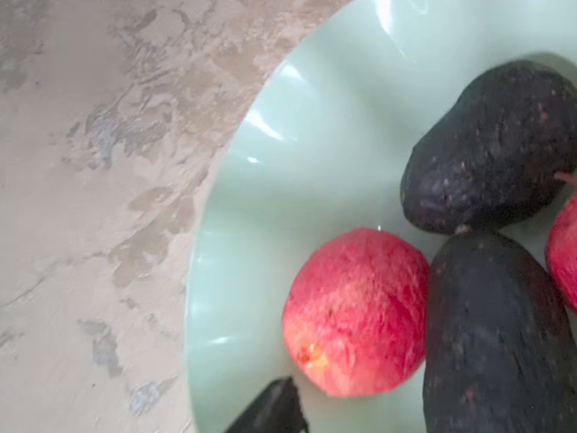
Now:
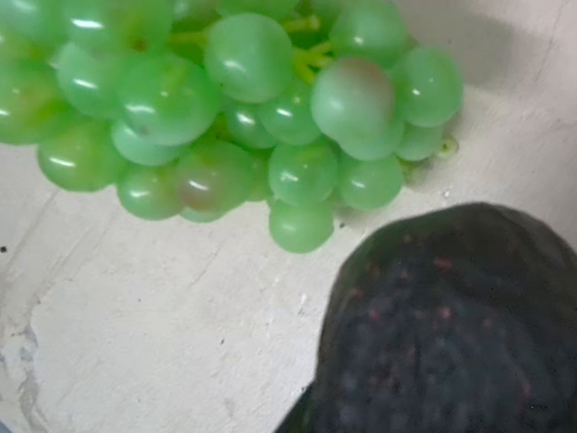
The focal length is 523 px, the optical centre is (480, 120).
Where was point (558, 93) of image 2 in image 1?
out of view
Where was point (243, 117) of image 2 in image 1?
out of view
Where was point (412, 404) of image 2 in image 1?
moved
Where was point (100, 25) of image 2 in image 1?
out of view
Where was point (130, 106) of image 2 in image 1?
out of view
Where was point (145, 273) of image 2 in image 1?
out of view
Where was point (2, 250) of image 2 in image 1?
out of view
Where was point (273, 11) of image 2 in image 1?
out of view
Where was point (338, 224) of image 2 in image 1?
out of view
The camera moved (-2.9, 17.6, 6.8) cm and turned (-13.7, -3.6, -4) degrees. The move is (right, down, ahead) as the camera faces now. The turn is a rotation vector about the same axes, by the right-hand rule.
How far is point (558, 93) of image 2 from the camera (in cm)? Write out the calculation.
Same point in image 1: out of view, so can't triangulate
Estimated depth ≈ 16.0 cm
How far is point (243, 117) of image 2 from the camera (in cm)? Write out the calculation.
Same point in image 1: out of view, so can't triangulate
Estimated depth ≈ 13.5 cm
